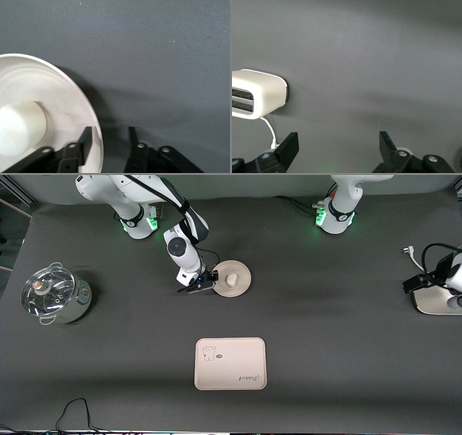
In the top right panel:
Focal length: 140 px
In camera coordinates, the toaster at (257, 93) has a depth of 44 centimeters.
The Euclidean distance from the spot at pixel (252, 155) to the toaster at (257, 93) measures 46 centimeters.
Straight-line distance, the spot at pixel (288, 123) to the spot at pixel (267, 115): 10 centimeters.
